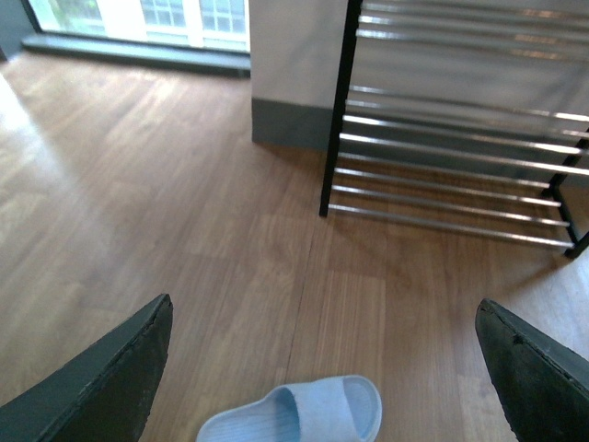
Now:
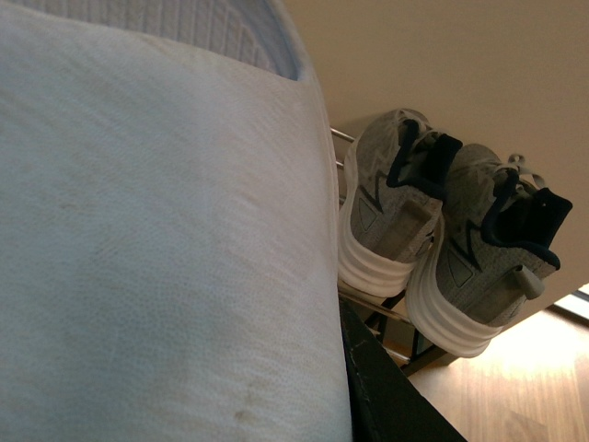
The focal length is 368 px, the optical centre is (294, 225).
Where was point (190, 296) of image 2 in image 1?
out of view
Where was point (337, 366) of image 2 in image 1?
moved
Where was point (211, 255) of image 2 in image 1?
out of view
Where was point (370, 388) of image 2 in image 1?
on the gripper
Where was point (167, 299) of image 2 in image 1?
out of view
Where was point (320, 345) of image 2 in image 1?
moved
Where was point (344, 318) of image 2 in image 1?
on the gripper
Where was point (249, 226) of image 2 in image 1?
out of view
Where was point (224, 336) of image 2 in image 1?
out of view
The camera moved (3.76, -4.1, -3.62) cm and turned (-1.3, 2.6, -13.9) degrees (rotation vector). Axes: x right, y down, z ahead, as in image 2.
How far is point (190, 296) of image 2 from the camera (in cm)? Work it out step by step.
In image 1: out of view, so can't triangulate
Depth by eye: about 5.9 cm
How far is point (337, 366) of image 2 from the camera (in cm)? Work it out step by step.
In image 1: it moved, so can't triangulate
Depth by eye: about 7.1 cm
